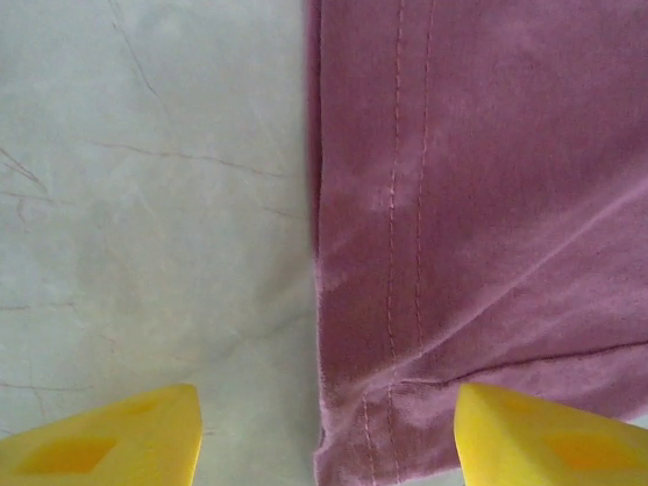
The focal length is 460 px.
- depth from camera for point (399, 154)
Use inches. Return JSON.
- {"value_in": 3.6}
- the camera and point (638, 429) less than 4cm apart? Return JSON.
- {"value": false}
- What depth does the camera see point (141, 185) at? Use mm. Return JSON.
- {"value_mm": 84}
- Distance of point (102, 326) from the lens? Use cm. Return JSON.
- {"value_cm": 9.1}
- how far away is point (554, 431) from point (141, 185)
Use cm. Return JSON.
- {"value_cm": 8.1}
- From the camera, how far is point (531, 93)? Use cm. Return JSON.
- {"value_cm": 9.4}
